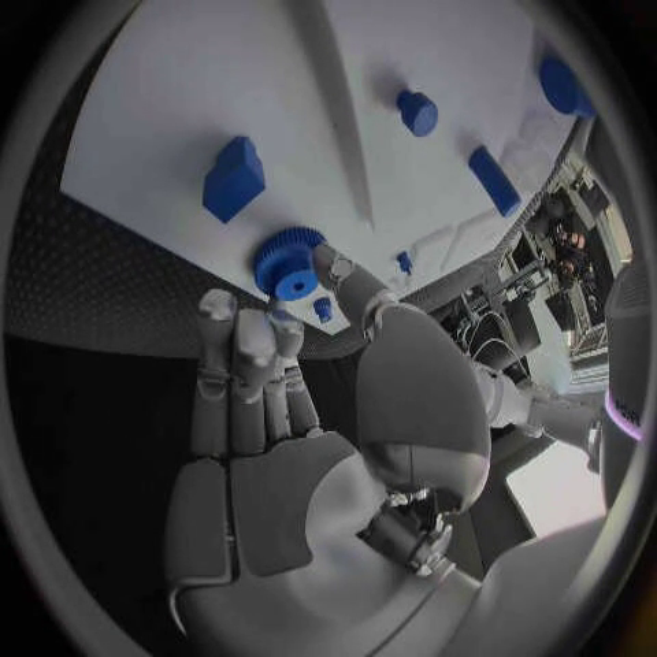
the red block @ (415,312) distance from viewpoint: no red block in view
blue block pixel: (233,179)
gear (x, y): (286,262)
